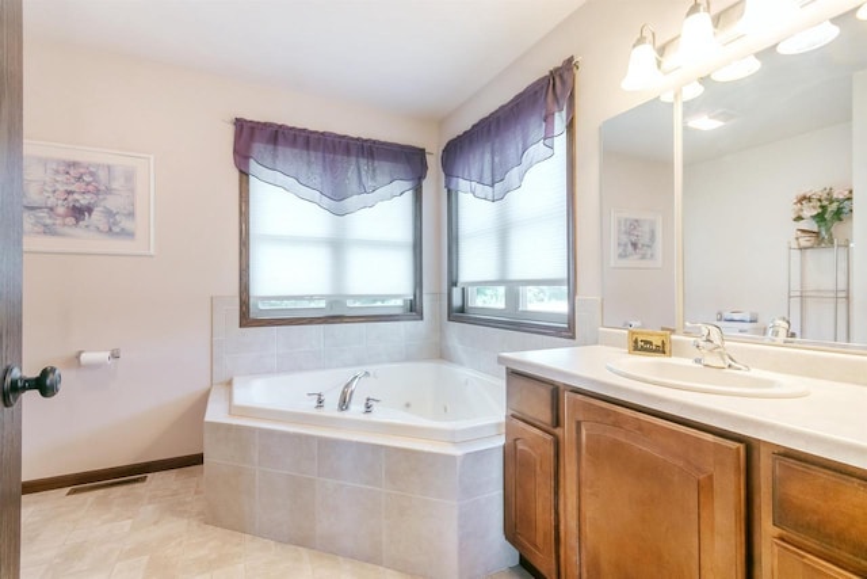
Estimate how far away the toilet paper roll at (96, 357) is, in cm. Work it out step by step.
Edge pixels: (78, 358), (111, 358)
Actual size ~ 18.1 cm
Size in pixels = 111 - 78 = 33 px
Focal length ~ 390 px
Depth = focal length * actual size / size in pixels = 390 * 18.1 / 33 = 213.9 cm
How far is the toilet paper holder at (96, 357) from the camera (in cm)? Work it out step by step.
Edge pixels: (77, 358), (120, 356)
Actual size ~ 24.2 cm
Size in pixels = sqrt((120 - 77)**2 + (358 - 356)**2) = 43 px
Depth = focal length * actual size / size in pixels = 390 * 24.2 / 43 = 219.5 cm
